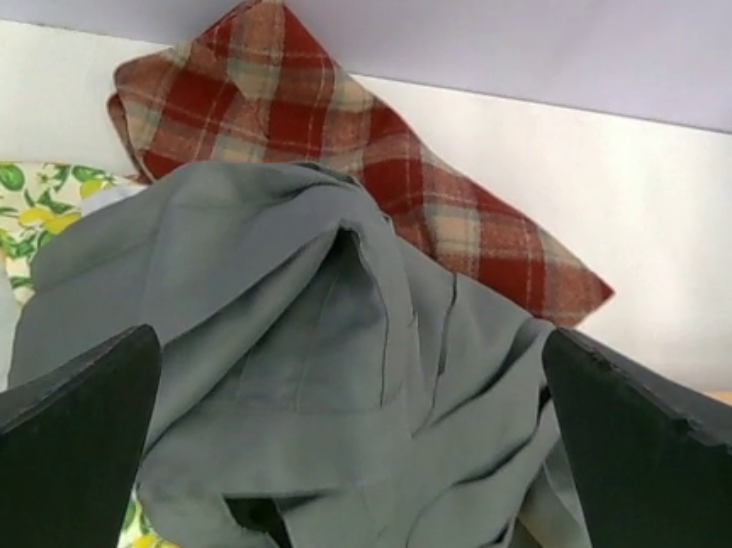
How far does the camera sit from the leaf-printed cloth located at <7, 194>?

Roughly 46.9 cm.

How far from the camera would you say point <581, 165> is?

It's roughly 64.7 cm from the lens.

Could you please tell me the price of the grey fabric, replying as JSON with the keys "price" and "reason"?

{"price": null, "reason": "The price can't be told from the photo."}

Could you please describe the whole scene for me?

A crumpled grey piece of fabric lies in the middle of a pale surface, partly covering a red and beige plaid cloth behind it. A cloth printed with green leaves and yellow fruit shows at the left. Two dark gripper fingers reach in from the lower left and lower right.

In terms of distance from the camera, does point <298, 329> exceed the red plaid cloth located at <315, 143>? Return a boolean.

false

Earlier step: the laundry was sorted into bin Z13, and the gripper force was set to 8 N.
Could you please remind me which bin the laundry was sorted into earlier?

Bin Z13.

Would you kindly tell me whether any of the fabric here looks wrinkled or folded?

Yes, it does.

